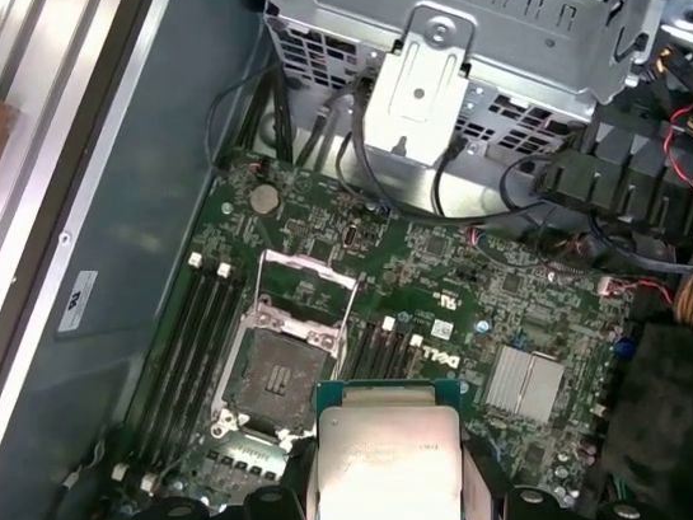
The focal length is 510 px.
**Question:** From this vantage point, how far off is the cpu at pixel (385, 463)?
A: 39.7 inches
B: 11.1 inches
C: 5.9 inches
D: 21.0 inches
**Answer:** C

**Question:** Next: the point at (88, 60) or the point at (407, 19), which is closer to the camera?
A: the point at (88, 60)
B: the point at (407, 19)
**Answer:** B

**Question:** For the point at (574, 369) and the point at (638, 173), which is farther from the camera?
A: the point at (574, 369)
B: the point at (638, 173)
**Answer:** A

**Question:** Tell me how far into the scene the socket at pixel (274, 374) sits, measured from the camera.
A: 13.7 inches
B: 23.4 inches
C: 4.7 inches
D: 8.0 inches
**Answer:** A

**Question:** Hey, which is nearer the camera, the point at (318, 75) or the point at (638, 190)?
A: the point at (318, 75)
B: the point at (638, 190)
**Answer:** B

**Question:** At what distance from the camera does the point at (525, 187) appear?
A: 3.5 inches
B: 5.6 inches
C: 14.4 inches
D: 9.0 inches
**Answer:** C

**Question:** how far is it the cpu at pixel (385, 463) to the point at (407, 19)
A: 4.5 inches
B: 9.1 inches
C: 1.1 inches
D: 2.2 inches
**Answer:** B

